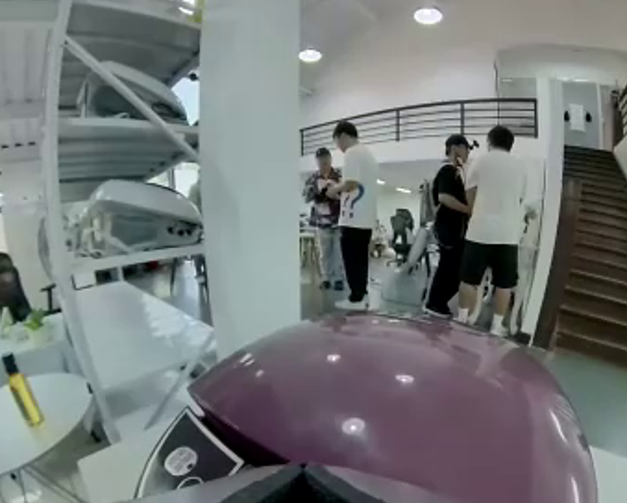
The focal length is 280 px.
3D dist point (176, 293) to point (528, 278): 13.0 feet
which farther point (110, 171) or point (492, 224): point (492, 224)
line length point (89, 337) to point (492, 224): 8.7 feet
farther from camera (point (89, 337) vs point (528, 278)): point (528, 278)
depth of point (252, 296): 2.9 feet
distance point (252, 296) to point (533, 226): 7.9 feet
